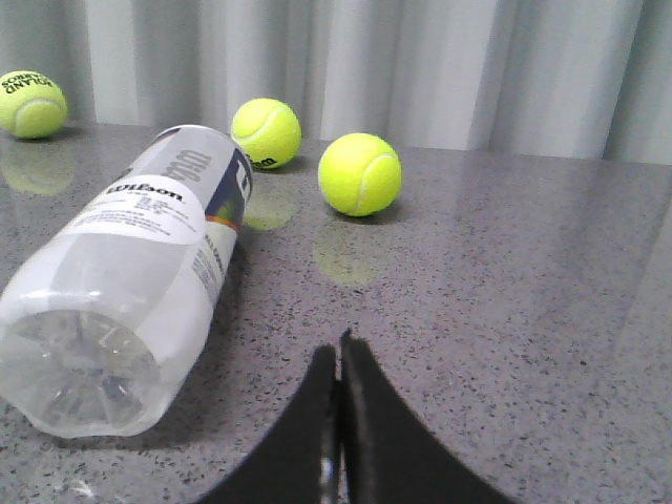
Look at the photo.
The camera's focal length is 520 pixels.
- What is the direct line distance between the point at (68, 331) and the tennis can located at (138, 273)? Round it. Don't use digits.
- One inch
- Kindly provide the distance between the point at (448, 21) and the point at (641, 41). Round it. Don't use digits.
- Nine inches
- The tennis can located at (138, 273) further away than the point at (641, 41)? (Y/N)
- N
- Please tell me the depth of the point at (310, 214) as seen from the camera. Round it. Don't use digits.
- Sixteen inches
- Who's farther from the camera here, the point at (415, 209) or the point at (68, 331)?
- The point at (415, 209)
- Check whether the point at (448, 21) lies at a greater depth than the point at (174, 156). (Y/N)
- Y
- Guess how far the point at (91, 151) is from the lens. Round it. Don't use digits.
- Twenty inches
